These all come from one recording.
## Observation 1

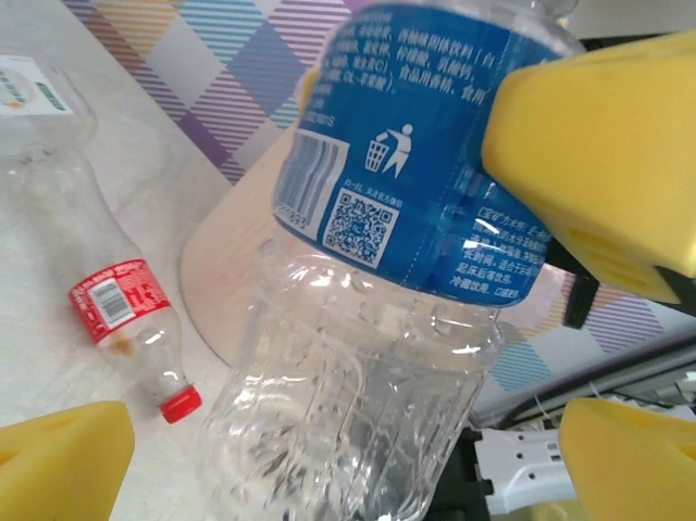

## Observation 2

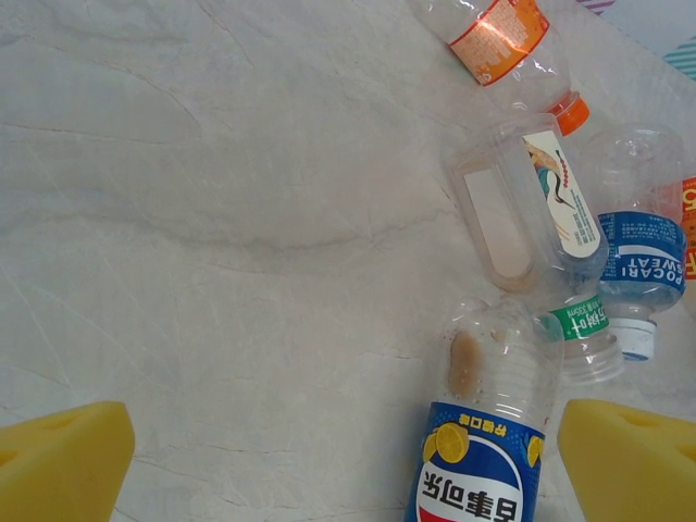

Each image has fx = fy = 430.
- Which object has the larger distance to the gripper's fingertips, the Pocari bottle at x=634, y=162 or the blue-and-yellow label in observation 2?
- the Pocari bottle
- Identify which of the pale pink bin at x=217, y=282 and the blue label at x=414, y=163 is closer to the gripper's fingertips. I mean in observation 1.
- the blue label
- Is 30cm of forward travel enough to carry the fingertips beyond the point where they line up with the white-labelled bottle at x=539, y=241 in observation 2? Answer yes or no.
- yes
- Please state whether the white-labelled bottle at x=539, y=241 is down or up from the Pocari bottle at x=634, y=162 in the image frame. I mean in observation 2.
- down
